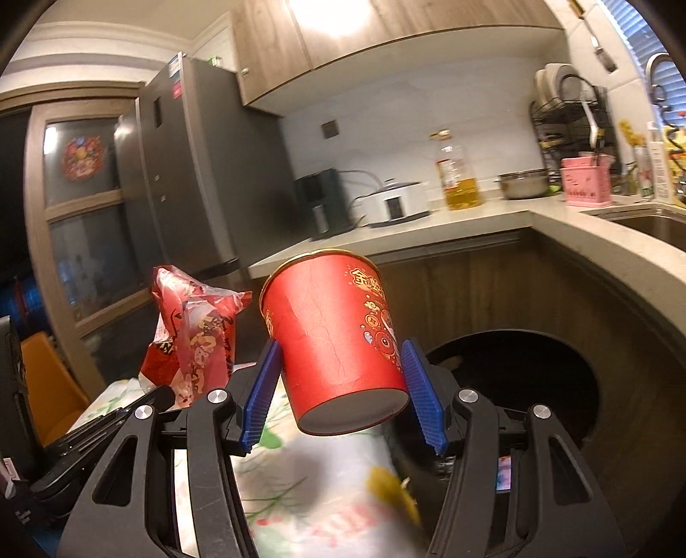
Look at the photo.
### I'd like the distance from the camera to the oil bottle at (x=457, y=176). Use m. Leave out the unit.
0.934

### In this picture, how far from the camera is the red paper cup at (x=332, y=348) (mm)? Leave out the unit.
102

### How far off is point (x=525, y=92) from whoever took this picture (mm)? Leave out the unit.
822

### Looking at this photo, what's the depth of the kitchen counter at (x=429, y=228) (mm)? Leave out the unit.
723

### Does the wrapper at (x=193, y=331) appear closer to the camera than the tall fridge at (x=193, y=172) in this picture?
Yes

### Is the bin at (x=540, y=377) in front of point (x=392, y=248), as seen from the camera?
Yes

